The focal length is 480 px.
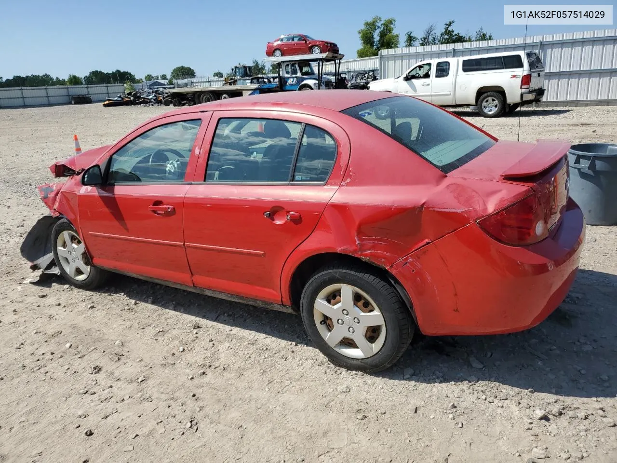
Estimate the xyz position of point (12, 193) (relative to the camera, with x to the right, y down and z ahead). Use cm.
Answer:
(-531, -68, 862)

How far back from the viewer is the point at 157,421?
2.71 m

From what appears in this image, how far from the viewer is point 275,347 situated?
3385 mm

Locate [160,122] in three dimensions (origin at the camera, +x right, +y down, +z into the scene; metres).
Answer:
(-1.14, -0.84, 3.70)

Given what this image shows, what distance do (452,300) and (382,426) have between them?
77cm

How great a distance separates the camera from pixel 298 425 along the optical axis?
2607 millimetres

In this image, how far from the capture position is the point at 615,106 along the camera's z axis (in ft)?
57.6

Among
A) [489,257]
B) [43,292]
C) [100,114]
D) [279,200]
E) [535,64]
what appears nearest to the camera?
[489,257]

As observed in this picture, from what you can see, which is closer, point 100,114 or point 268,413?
point 268,413

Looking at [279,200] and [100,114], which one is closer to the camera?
[279,200]

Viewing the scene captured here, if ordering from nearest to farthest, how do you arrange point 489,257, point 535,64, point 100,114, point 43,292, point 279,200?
point 489,257, point 279,200, point 43,292, point 535,64, point 100,114

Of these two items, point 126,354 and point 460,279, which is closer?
point 460,279

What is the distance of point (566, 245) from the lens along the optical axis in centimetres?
264

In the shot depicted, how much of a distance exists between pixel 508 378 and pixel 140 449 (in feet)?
6.89

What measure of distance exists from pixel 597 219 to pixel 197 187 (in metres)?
4.37

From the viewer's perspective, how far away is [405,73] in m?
17.7

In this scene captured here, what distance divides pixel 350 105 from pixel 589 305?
229 centimetres

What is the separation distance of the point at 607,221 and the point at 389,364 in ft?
12.3

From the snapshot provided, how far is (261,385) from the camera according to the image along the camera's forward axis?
117 inches

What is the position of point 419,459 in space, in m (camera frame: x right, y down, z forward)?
(0.53, 1.10, 2.31)

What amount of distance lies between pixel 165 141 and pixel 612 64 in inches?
777

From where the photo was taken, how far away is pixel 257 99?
3469 mm

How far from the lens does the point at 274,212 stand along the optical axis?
2.98 meters
